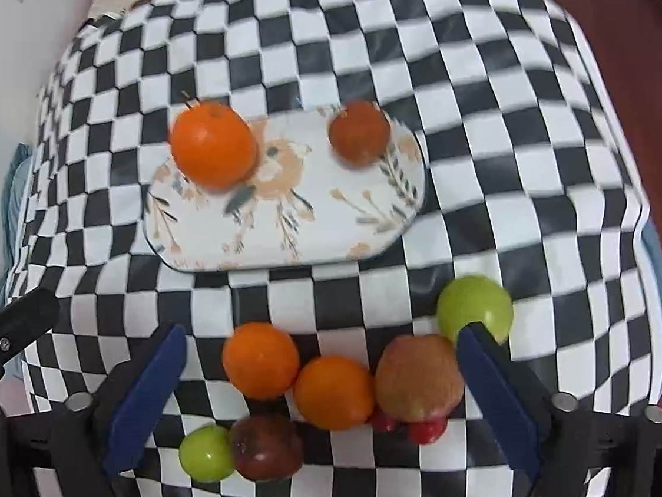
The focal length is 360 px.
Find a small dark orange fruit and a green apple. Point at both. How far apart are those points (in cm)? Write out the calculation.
Small dark orange fruit: pixel (360, 131), depth ≈ 29.8 cm
Green apple: pixel (468, 299), depth ≈ 23.1 cm
Offset in the image plane ≈ 14.6 cm
Depth offset = 29.8 - 23.1 = 6.7 cm
Straight-line distance = √(offset in the image plane² + depth offset²) = √(14.6² + 6.7²) = 16.1 cm
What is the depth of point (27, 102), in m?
0.935
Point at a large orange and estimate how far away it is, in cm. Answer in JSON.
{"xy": [334, 395], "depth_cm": 24.4}
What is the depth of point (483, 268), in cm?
26.3
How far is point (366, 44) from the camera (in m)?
0.358
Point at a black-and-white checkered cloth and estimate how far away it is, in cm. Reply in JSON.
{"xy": [409, 17], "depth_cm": 34.4}
